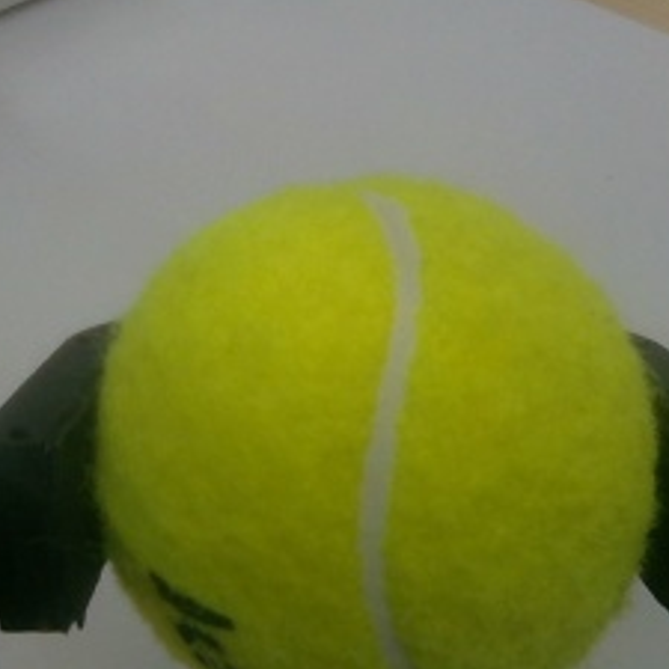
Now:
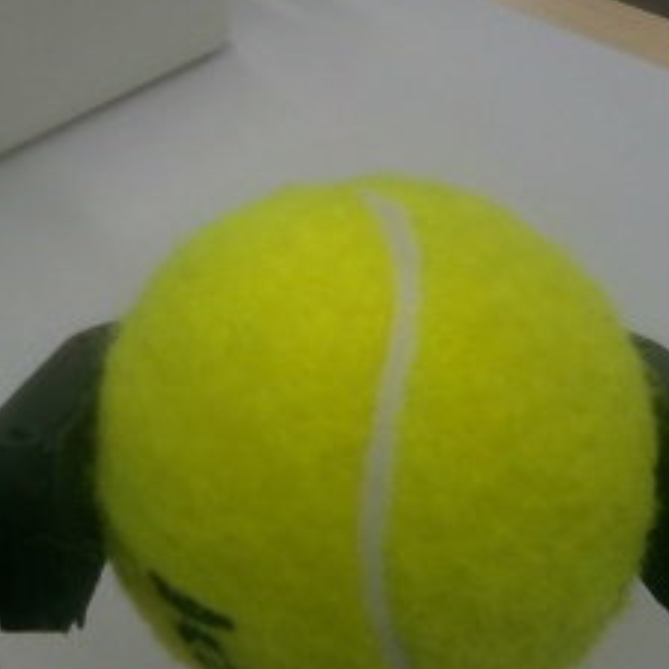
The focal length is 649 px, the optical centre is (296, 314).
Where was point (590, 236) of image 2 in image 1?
[454, 116]
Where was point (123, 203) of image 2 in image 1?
[29, 90]
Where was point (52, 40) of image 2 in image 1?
out of view
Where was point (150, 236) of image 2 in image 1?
[54, 117]
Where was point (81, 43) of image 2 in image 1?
out of view
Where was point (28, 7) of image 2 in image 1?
out of view
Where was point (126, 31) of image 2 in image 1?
out of view
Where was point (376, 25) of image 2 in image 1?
out of view
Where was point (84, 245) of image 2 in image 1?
out of view
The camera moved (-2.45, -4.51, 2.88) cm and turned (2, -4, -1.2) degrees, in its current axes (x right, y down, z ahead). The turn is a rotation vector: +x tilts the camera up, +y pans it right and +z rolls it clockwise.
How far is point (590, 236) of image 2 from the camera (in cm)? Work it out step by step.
In image 1: (454, 116)
Lens distortion: small
Corrected for the turn = (454, 116) rotated by (-2, 4, 1.2) degrees = (505, 141)
Parallax in y = 141 − 236 = -95 px
Pixels from centre = 141 − 314 = -173 px
Depth = (focal length × move down − pixels from centre × move ahead) / parallax = (649 × (-4.51) − (-173) × 2.88) / (-95) = (-2926.99 − (-498.24)) / (-95) = -2428.75 / (-95) = 25.6 cm
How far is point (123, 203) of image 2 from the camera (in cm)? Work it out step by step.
In image 1: (29, 90)
Lens distortion: small
Corrected for the turn = (29, 90) rotated by (-2, 4, 1.2) degrees = (88, 115)
Parallax in y = 115 − 203 = -88 px
Pixels from centre = 115 − 314 = -199 px
Depth = (focal length × move down − pixels from centre × move ahead) / parallax = (649 × (-4.51) − (-199) × 2.88) / (-88) = (-2926.99 − (-573.12)) / (-88) = -2353.87 / (-88) = 26.7 cm
